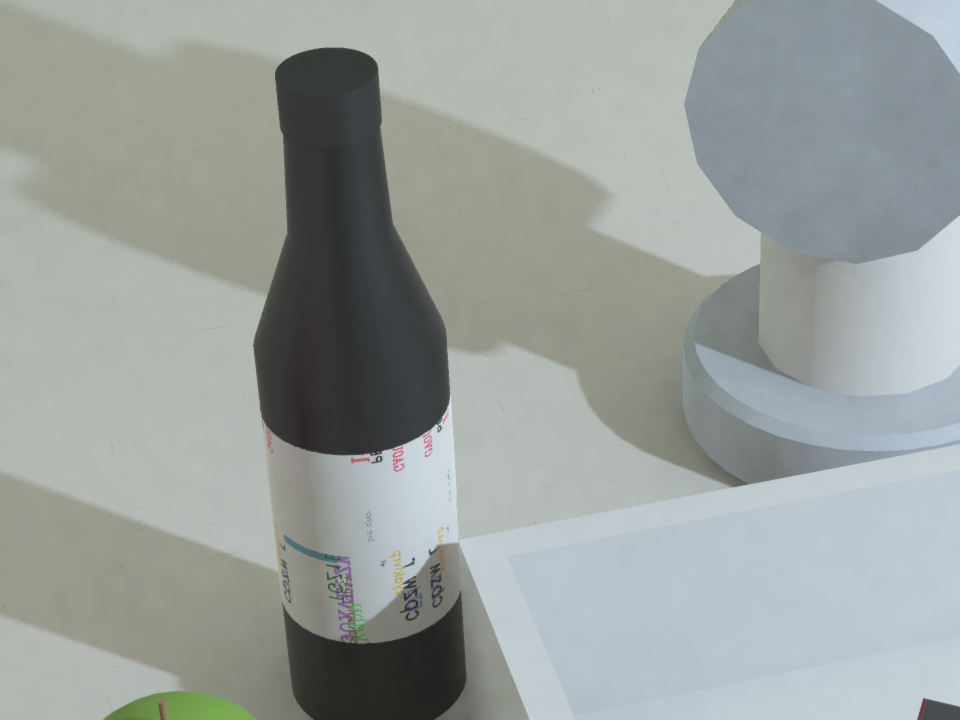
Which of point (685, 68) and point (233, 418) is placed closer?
point (233, 418)

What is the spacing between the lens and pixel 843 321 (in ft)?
3.007

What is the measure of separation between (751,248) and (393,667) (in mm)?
329

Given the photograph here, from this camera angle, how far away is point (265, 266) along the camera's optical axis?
109.1cm

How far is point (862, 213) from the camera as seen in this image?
869 mm

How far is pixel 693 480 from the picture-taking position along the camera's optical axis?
952 mm

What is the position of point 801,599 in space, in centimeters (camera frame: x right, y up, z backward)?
(10.6, -7.9, -84.1)

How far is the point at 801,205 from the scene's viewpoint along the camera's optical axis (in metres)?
0.877

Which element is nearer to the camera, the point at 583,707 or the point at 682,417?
the point at 583,707

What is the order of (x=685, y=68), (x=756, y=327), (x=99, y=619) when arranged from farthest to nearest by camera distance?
(x=685, y=68) → (x=756, y=327) → (x=99, y=619)

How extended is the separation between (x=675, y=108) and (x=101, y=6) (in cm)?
31.4

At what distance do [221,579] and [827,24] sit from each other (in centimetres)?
29.1

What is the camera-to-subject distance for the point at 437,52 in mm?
1248

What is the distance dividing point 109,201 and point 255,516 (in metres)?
0.249

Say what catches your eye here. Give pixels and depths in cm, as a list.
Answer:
- bottle (356, 419): 77.2 cm

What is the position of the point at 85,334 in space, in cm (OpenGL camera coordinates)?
(-16.3, 1.1, -105.3)

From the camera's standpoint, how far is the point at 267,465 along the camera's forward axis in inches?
31.84

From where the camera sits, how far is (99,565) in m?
0.926
